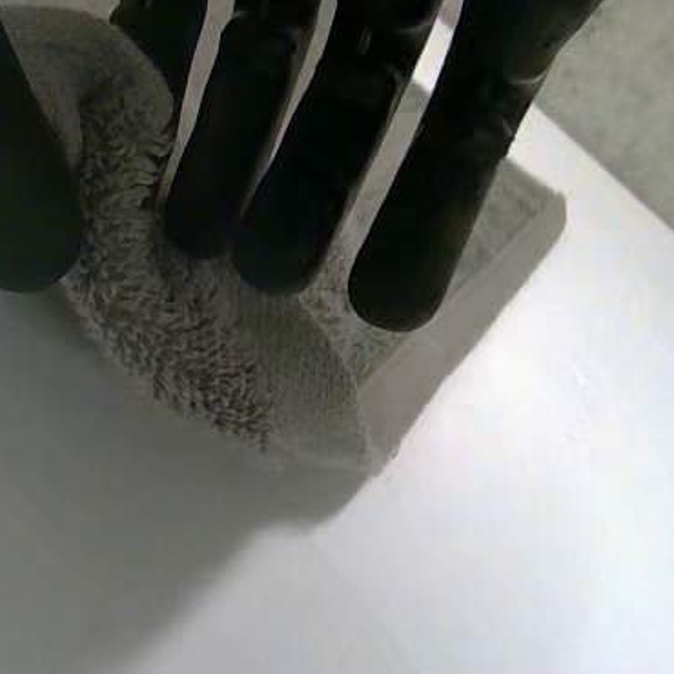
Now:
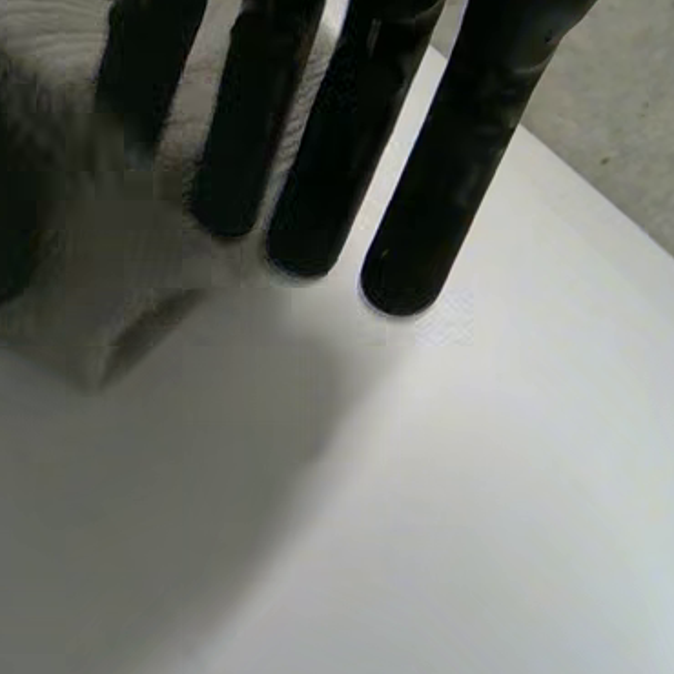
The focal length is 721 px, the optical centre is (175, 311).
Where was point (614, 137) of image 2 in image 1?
out of view
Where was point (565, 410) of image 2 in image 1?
out of view
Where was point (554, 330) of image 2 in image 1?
out of view
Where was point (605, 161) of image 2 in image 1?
out of view
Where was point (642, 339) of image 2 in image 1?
out of view
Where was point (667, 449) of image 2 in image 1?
out of view
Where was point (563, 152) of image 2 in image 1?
out of view
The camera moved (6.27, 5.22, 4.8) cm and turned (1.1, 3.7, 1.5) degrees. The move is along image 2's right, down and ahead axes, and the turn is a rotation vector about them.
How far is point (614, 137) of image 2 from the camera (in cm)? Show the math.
Match in image 1: out of view, so can't triangulate
Depth by eye ~ 51.5 cm
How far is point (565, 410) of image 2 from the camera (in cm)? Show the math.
Match in image 1: out of view, so can't triangulate
Depth by eye ~ 36.6 cm
